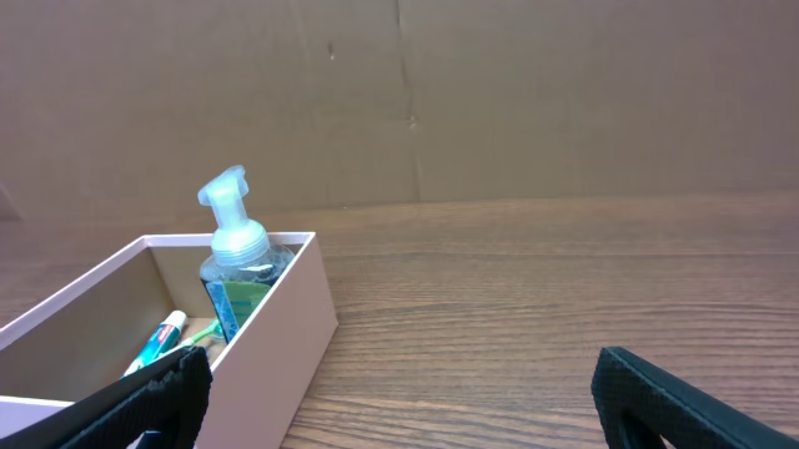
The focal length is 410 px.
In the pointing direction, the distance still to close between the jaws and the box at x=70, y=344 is 7.2 in.
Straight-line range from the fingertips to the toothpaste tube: 14.4 in.
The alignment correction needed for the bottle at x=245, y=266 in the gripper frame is 4.6 in to the left and 3.5 in down.
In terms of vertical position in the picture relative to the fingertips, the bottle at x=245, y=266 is further up.
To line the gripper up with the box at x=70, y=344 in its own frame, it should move 10.5 in to the left and 6.2 in down.
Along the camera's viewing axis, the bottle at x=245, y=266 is 12.3 in out.
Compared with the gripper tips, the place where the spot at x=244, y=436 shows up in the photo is lower.
